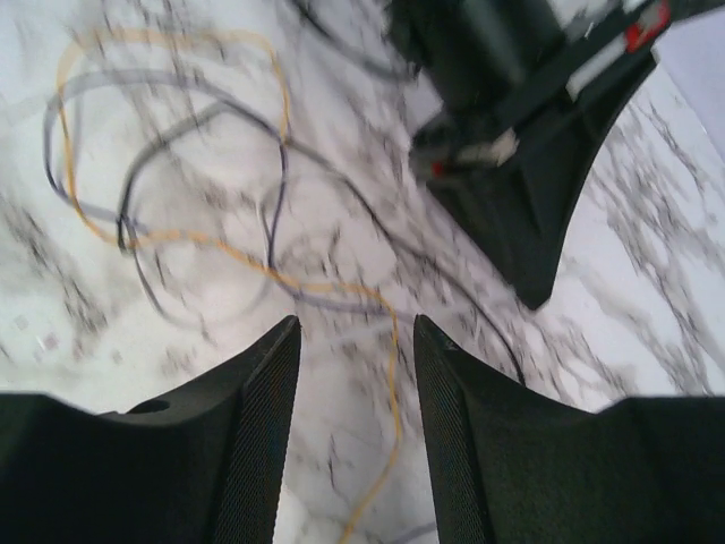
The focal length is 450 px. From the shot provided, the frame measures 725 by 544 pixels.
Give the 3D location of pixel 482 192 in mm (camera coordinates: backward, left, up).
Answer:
(-178, -47, 33)

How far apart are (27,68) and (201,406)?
0.811ft

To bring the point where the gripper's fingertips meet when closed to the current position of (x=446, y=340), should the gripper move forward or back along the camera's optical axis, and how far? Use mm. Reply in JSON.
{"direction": "back", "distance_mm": 26}

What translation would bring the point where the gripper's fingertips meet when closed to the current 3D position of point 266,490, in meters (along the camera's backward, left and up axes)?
(0.047, 0.017, -0.032)

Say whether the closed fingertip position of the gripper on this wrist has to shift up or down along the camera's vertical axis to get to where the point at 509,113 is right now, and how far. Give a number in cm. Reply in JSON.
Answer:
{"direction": "up", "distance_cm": 7.4}

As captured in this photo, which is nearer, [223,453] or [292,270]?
[223,453]

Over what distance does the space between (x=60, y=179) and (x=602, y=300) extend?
0.348m

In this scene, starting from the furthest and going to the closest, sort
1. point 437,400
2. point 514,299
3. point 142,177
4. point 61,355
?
point 514,299 > point 142,177 > point 61,355 > point 437,400

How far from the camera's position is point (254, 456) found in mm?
89

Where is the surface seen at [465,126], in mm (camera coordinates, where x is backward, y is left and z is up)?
(-174, -39, 58)

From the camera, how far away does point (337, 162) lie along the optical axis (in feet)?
0.916

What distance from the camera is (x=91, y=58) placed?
9.54 inches

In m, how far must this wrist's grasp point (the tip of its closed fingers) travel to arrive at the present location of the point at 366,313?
0.103

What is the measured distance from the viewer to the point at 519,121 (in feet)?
0.515

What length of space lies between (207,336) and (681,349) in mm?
346

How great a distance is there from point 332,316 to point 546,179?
12.7 centimetres

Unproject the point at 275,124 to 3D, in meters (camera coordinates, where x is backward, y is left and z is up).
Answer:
(-0.272, 0.055, 0.092)

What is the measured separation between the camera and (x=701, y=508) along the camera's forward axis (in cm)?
3.0

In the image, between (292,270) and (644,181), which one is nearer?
(292,270)

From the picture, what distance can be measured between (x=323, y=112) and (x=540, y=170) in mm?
155

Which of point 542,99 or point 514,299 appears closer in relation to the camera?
point 542,99

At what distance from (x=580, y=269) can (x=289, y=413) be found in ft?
0.897

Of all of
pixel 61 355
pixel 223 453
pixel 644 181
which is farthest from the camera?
pixel 644 181

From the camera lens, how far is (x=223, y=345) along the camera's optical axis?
8.54 inches

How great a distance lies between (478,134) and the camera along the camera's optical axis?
0.161m

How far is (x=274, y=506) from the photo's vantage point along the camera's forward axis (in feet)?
0.366

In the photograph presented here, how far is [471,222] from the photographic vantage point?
8.12 inches
